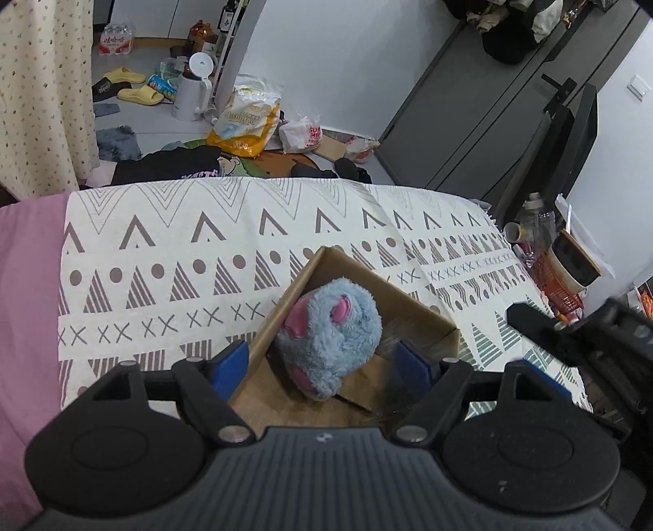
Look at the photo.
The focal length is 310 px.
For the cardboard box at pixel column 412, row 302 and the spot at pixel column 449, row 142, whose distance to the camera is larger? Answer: spot at pixel column 449, row 142
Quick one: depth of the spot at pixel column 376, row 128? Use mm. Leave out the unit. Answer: 1459
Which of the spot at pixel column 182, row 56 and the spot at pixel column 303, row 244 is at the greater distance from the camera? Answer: spot at pixel column 182, row 56
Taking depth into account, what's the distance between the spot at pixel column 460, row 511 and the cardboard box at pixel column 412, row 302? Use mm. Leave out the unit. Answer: 224
